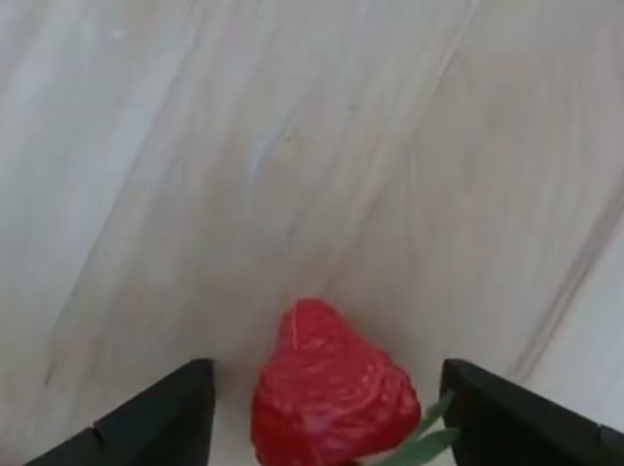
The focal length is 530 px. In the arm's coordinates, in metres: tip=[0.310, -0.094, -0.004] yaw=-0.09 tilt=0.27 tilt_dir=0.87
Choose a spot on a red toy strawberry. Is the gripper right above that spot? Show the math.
Red toy strawberry: at (331, 411)
Where the gripper would land: (331, 387)
Error right in the picture ≈ -0.005 m
Error up in the picture ≈ 0.003 m
Picture right, in the arm's axes = (cos(yaw), sin(yaw)) = (cos(-0.09), sin(-0.09)) = (0.996, -0.090)
Picture up, in the arm's axes = (-sin(yaw), cos(yaw)) = (0.090, 0.996)
Move = error right * picture right + error up * picture up = -0.005 * (0.996, -0.090) + 0.003 * (0.090, 0.996) = (-0.005, 0.003) m
Target = tip + move = (0.310, -0.094) + (-0.005, 0.003) = (0.305, -0.091) m
Length of the move = sqrt((-0.005)^2 + 0.003^2) = 0.006 m
Lined up (within 0.02 m)? 0.006 < 0.02, so yes
